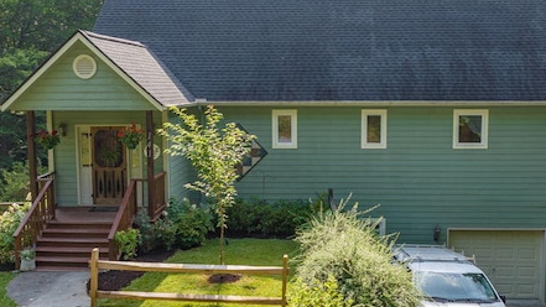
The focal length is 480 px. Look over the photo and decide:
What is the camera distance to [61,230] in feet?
39.0

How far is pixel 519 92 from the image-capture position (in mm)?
12894

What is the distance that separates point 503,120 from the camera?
1311 cm

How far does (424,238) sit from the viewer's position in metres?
13.7

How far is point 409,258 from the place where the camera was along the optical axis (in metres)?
9.66

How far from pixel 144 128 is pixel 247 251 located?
4.36 metres

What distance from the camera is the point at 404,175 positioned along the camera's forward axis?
534 inches

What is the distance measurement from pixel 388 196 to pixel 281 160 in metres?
3.23

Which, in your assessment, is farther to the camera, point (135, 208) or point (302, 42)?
point (302, 42)

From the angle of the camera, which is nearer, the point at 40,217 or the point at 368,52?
the point at 40,217

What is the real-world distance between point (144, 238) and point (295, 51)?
23.6ft

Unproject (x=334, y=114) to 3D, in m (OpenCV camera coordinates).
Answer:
(1.79, -1.12, 13.70)

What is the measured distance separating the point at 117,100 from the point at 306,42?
645 centimetres

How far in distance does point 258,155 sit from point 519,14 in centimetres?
954

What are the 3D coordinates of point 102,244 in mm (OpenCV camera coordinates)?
(-3922, 2091, 11445)

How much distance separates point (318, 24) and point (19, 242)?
10479 millimetres

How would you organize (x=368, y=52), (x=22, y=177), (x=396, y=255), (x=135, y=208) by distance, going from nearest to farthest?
(x=396, y=255) < (x=135, y=208) < (x=368, y=52) < (x=22, y=177)

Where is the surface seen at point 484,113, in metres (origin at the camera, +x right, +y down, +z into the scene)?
(5.96, -1.13, 13.18)

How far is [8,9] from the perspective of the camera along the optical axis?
23.5 meters

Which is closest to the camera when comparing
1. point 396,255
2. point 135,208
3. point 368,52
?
point 396,255

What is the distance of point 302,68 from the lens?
14.4m

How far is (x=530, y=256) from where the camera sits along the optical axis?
44.8ft

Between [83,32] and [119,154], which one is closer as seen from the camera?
[83,32]
